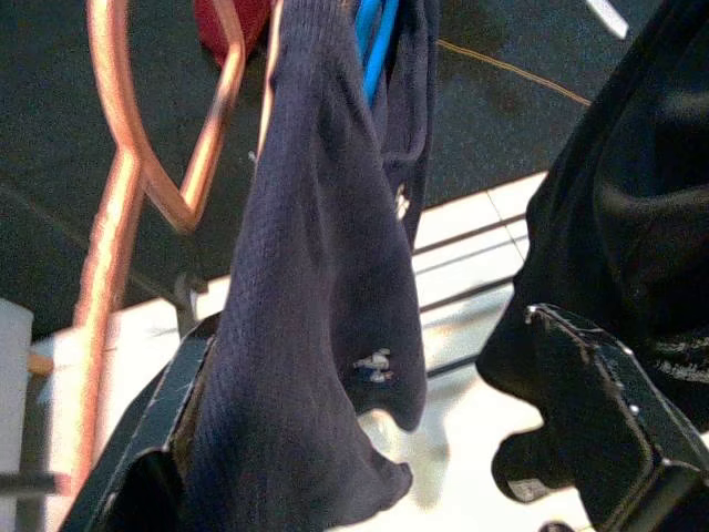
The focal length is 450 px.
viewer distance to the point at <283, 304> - 8.2 centimetres.
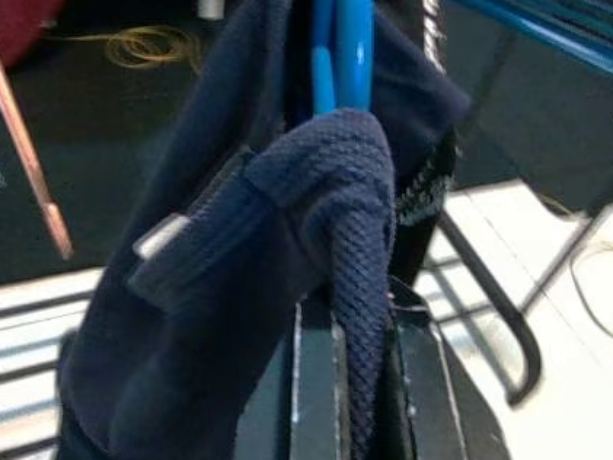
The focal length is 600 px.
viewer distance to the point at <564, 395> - 98.8 centimetres.
